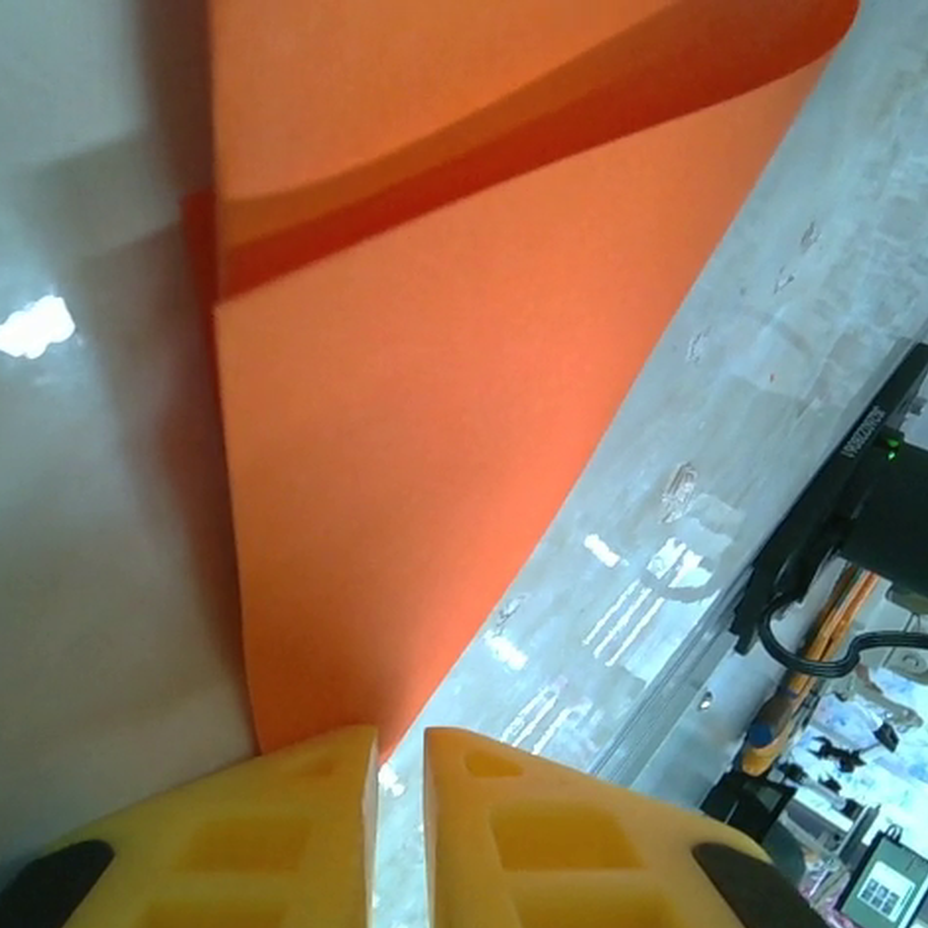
To center the orange sheet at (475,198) on the gripper's axis, what sideways and vertical motion is required?
(1) 0.006 m right, 0.065 m up
(2) 0.006 m right, 0.065 m down
1
